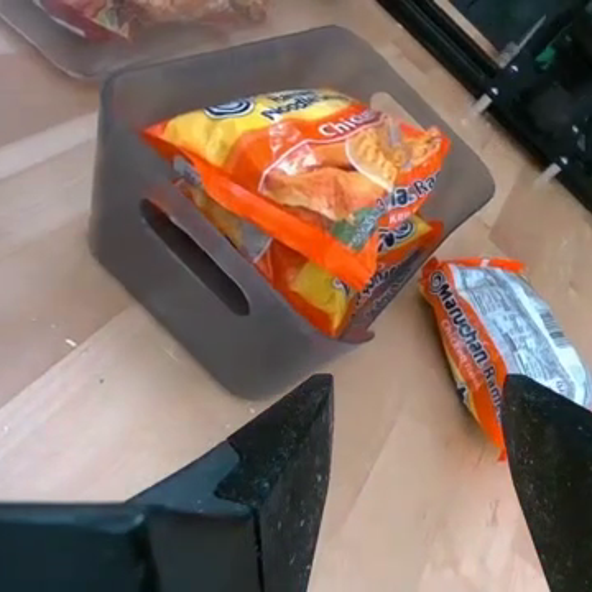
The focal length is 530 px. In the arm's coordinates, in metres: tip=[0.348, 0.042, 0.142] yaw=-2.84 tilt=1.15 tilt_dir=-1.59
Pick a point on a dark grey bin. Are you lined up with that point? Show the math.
Dark grey bin: at (191, 313)
Spot straight below the gripper: (172, 557)
Offset right in the image ≈ -0.025 m, after correcting for the viewing angle (in raw pixels, the point is right of the landing spot)
Offset up in the image ≈ 0.086 m
Image right, in the arm's axes = (cos(yaw), sin(yaw)) = (cos(-2.84), sin(-2.84)) = (-0.955, -0.297)
Image up, in the arm's axes = (-sin(yaw), cos(yaw)) = (0.297, -0.955)
Move = offset right × image right + offset up × image up = -0.025 × (-0.955, -0.297) + 0.086 × (0.297, -0.955) = (0.049, -0.075) m
Target = tip + move = (0.348, 0.042) + (0.049, -0.075) = (0.397, -0.033) m
Length of the move = √(0.049² + (-0.075)²) = 0.090 m
Lined up (within 0.02 m)? 0.090 ≥ 0.02, so no
